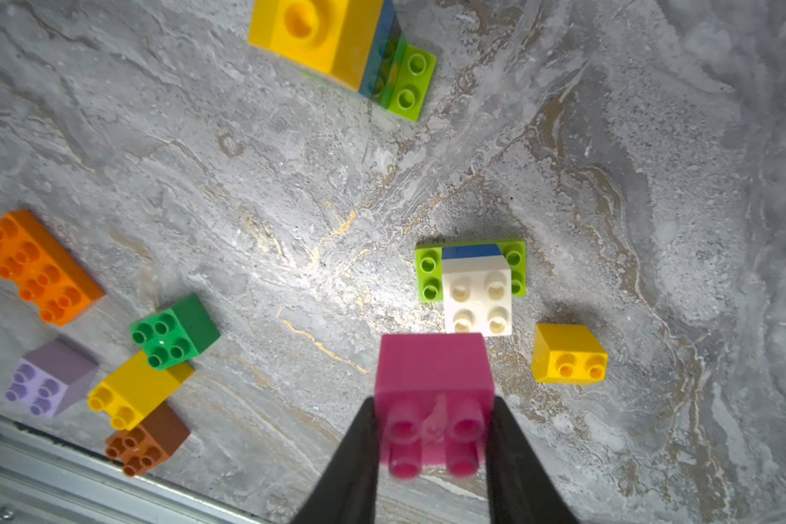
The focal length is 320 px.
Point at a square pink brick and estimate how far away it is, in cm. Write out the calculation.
Location: (433, 378)
Edges: (375, 406), (492, 405)
Span in the image = √((492 - 375)² + (406 - 405)²) = 117 px
Physical span ≈ 3.1 cm
Distance = focal length · physical span / span in the image = 320 · 3.1 / 117 = 8.5 cm
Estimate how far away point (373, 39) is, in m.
0.106
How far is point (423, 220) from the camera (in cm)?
18.7
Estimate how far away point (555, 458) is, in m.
0.226
